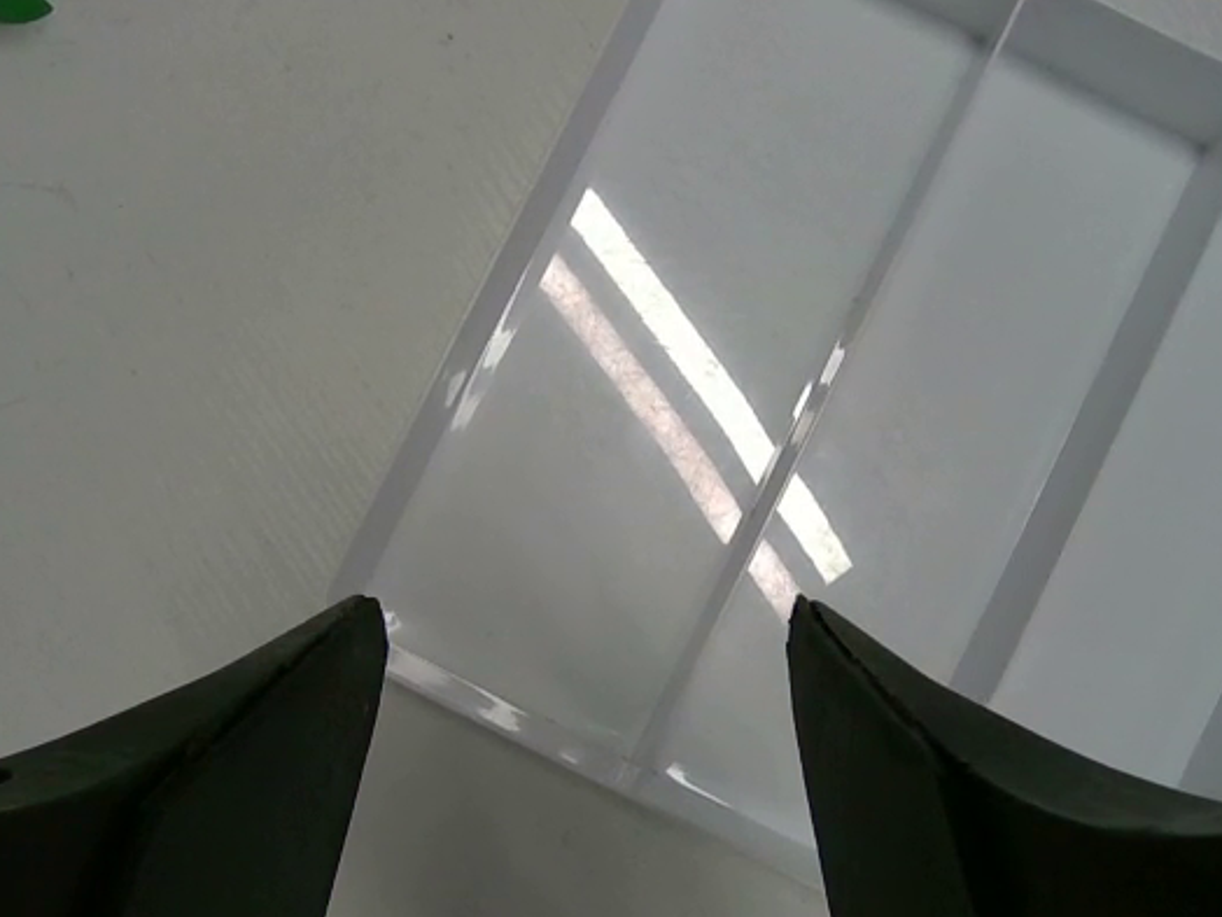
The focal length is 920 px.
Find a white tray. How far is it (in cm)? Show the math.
Location: (919, 297)
Edges: (768, 860), (1168, 38)
Size in pixels = √((1168 − 768)² + (860 − 38)²) = 914 px
Actual size ≈ 27.4 cm
Distance = focal length × actual size / size in pixels = 920 × 27.4 / 914 = 27.6 cm
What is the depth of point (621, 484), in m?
0.29
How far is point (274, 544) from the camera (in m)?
0.29
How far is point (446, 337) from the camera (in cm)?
29.3
